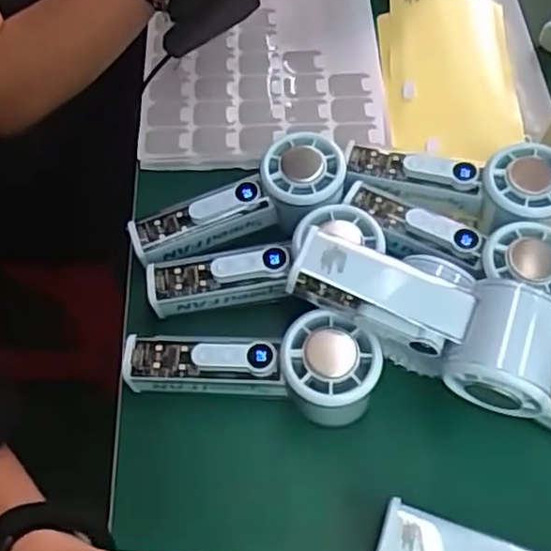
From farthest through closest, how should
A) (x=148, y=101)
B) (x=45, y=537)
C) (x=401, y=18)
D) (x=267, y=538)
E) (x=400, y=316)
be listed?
(x=401, y=18)
(x=148, y=101)
(x=267, y=538)
(x=400, y=316)
(x=45, y=537)

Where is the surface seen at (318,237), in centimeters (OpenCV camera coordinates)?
(2.5, -2.2, 39.1)

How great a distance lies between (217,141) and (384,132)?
133 millimetres

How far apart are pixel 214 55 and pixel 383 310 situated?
297 millimetres

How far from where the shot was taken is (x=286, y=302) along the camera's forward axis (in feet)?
1.525

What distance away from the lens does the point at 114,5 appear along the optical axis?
1.479ft

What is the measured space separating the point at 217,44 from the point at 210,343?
28.2 cm

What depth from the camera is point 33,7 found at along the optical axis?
1.499ft

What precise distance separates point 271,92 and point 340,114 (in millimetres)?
59

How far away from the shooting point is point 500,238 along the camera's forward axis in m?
0.436

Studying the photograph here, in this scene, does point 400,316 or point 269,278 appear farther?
point 269,278

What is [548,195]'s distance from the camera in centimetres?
44.3

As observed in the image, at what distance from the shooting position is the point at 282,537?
0.425 metres

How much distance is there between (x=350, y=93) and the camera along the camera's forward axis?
0.548m

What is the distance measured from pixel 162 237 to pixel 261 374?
118mm

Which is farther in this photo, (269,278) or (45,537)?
(269,278)

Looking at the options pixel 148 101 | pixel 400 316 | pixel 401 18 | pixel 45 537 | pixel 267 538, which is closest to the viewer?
pixel 45 537

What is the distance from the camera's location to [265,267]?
1.431 feet

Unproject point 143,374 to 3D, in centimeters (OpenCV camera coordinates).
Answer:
(-8.1, 5.9, 41.8)

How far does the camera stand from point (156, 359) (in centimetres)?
42.0

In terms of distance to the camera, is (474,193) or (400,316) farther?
(474,193)

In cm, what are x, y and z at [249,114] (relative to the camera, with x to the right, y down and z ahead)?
(-2.1, -13.0, 53.7)
